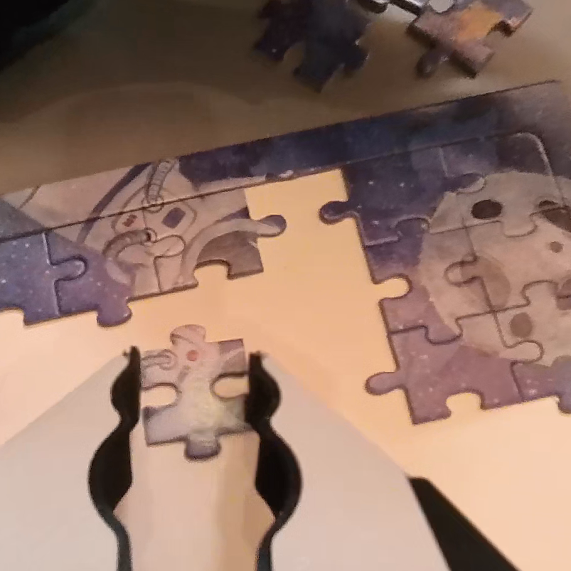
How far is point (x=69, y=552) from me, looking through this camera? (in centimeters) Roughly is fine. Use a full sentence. The distance from the camera to point (x=69, y=552) is 7 cm.
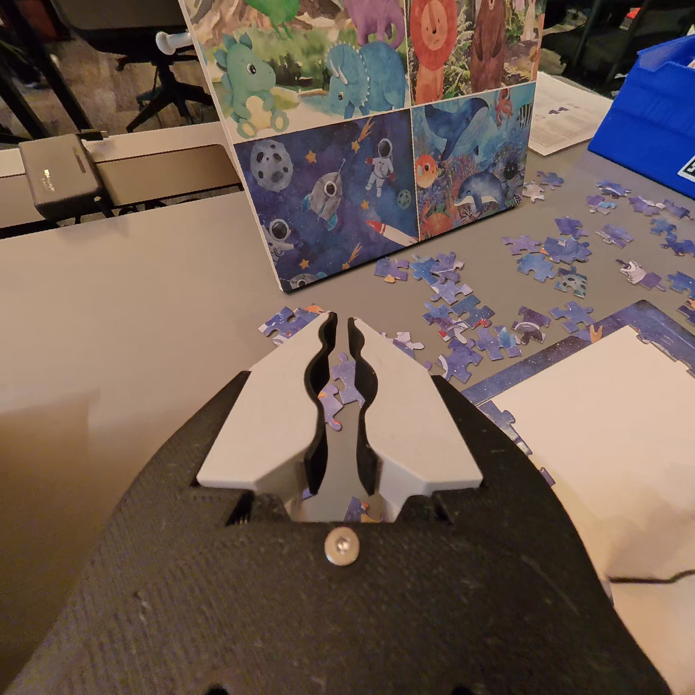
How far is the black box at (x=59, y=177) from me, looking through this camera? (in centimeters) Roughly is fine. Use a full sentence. The distance from the camera to the black box at (x=59, y=177) is 30 cm.
